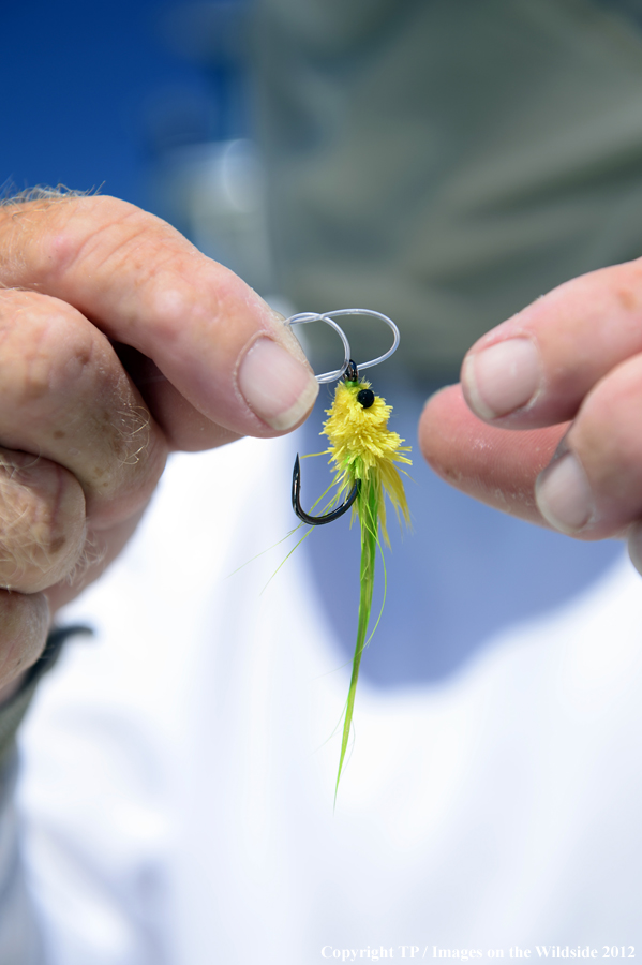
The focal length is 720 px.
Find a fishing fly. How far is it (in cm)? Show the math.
Location: (359, 472)
Edges: (338, 785), (355, 309)
Size in the image = √((355 - 338)² + (785 - 309)²) = 476 px
True size ≈ 7.2 cm
Depth = focal length · true size / size in the image = 720 · 7.2 / 476 = 10.9 cm
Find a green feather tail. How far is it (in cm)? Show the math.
Location: (363, 598)
Edges: (334, 801), (373, 473)
Size in the image = √((373 - 334)² + (801 - 473)²) = 330 px
True size ≈ 5.2 cm
Depth = focal length · true size / size in the image = 720 · 5.2 / 330 = 11.3 cm
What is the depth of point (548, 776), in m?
0.149
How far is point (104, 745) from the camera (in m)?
0.155
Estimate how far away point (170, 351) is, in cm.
9.0
